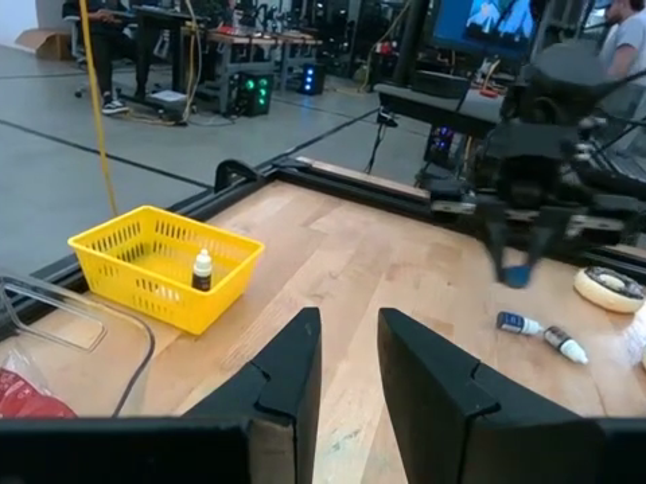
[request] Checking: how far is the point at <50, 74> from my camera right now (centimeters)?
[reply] 473.6 centimeters
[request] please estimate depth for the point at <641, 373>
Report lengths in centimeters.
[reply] 45.8 centimeters
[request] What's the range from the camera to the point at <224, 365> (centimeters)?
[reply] 36.3 centimeters
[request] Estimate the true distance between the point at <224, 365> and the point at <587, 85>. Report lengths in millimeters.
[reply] 395 millimeters
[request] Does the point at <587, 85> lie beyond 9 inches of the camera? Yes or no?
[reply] yes
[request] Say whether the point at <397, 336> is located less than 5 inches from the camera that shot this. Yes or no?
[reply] yes
